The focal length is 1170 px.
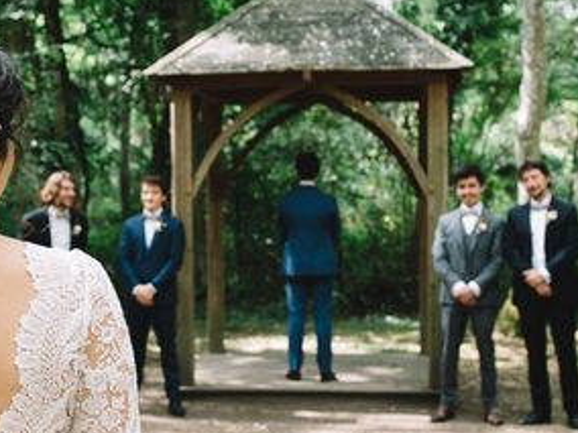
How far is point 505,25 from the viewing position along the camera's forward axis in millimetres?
18907

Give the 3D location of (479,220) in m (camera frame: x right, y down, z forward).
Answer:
(1.50, 0.03, 9.48)

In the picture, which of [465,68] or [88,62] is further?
[88,62]

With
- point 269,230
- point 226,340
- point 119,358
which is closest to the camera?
point 119,358

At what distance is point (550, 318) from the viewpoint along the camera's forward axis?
9366 mm

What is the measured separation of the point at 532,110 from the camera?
12970 mm

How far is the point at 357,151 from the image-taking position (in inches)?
761

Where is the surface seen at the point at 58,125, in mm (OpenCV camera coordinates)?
(-3385, -1342, 16976)

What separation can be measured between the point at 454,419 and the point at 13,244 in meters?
8.15

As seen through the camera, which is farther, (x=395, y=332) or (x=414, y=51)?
(x=395, y=332)

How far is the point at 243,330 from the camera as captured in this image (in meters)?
16.0

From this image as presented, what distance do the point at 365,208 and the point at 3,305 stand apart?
1695 cm

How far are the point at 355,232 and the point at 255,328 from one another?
123 inches

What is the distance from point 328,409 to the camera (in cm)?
1043

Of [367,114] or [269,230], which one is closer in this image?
[367,114]

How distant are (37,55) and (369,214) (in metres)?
6.12

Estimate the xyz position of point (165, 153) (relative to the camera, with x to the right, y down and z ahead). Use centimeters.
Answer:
(-196, -100, 1857)

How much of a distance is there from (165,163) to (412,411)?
30.5 feet

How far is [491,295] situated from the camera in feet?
31.4

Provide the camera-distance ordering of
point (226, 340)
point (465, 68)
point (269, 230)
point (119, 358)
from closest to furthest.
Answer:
1. point (119, 358)
2. point (465, 68)
3. point (226, 340)
4. point (269, 230)

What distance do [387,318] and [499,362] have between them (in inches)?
175

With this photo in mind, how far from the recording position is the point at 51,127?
662 inches

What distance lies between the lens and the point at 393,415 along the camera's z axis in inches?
398
